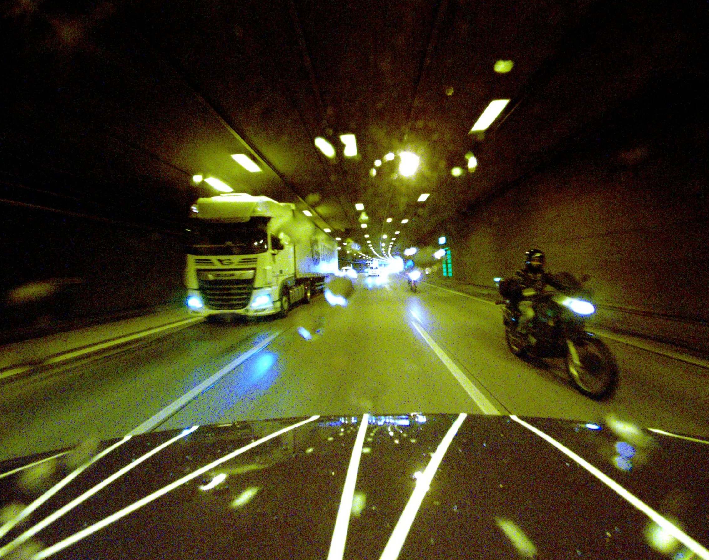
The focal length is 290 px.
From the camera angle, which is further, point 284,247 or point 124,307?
point 124,307

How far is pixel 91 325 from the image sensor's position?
944 cm

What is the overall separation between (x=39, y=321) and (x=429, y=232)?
27641 millimetres

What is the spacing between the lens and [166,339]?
755cm

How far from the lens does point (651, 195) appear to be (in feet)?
19.6

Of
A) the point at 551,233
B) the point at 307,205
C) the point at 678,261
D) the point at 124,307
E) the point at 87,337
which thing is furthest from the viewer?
the point at 307,205

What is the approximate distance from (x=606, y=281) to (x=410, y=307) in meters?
6.15

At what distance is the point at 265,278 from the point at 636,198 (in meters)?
9.46

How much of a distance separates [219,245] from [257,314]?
293 centimetres

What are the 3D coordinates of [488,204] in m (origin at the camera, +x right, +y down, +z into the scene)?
(7.03, -3.94, 14.50)

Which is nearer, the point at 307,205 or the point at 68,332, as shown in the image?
the point at 68,332

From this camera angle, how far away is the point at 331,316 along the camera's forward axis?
33.3 ft

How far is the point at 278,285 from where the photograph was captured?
8862 mm

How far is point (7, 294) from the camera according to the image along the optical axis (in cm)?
809

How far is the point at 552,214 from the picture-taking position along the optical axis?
30.7 feet

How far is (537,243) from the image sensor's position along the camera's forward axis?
34.0 feet

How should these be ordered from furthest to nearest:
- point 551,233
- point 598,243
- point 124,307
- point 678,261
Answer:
point 124,307 > point 551,233 > point 598,243 > point 678,261

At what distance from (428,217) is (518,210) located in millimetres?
10160

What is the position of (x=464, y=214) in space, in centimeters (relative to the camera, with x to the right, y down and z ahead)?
(703, -415, 1771)

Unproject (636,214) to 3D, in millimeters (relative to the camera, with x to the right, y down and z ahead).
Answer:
(6624, -1527, 6347)

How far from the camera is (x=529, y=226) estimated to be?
35.7 ft

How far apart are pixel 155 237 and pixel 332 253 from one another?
412 inches

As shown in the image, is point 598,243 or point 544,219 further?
point 544,219
